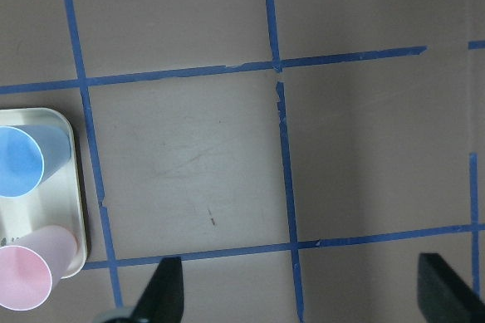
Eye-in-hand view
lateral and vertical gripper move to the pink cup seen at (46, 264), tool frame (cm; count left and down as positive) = [+25.4, +12.2]
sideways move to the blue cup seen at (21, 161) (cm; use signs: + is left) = +31.2
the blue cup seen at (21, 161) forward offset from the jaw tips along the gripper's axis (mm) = 299
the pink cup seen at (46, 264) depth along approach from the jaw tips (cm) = 24.1
